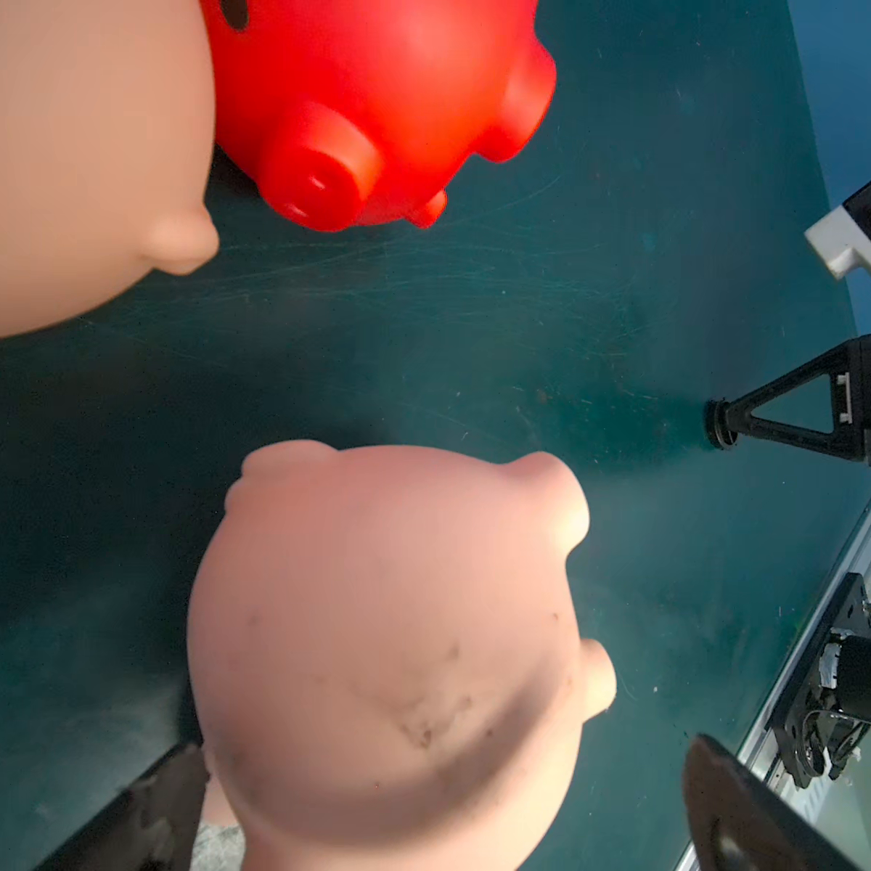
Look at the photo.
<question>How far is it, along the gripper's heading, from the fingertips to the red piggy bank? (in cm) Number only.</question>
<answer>8.1</answer>
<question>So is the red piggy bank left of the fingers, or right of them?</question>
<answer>left</answer>
